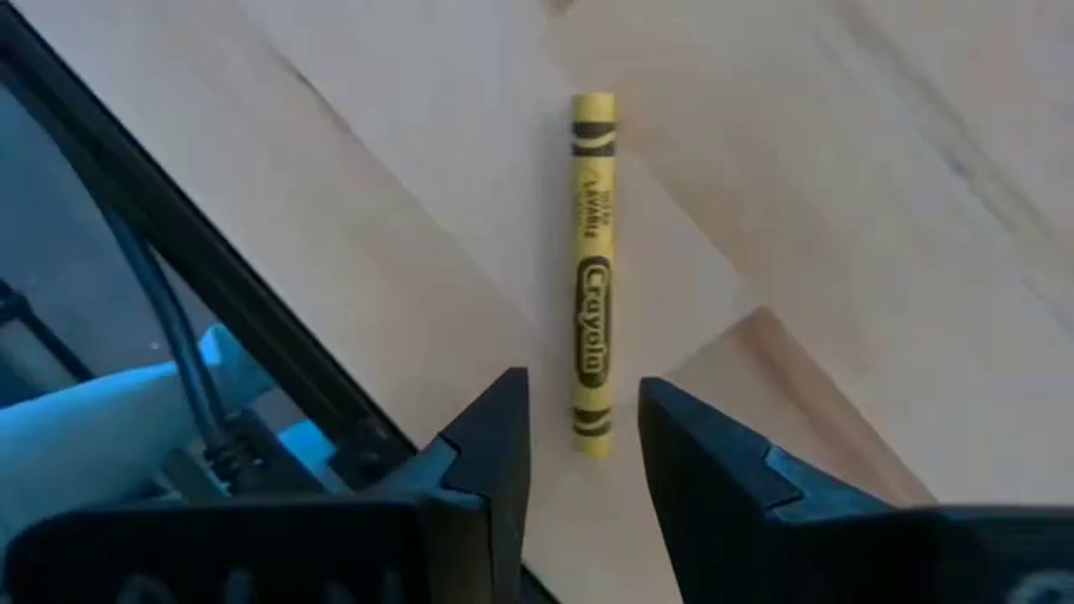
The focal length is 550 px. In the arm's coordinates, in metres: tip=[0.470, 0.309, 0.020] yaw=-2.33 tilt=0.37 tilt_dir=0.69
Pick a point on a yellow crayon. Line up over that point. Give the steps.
Yellow crayon: at (594, 106)
Going straight down, the gripper lands at: (613, 374)
Offset right in the picture: about -0.005 m
Offset up in the picture: about 0.055 m
Picture right, in the arm's axes = (cos(yaw), sin(yaw)) = (cos(-2.33), sin(-2.33)) = (-0.688, -0.725)
Picture up, in the arm's axes = (-sin(yaw), cos(yaw)) = (0.725, -0.688)
Move = offset right * picture right + offset up * picture up = -0.005 * (-0.688, -0.725) + 0.055 * (0.725, -0.688) = (0.043, -0.034) m
Target = tip + move = (0.470, 0.309) + (0.043, -0.034) = (0.513, 0.275) m
Length of the move = sqrt(0.043^2 + (-0.034)^2) = 0.055 m
Lined up before the move (within 0.02 m)? 0.055 >= 0.02, so no
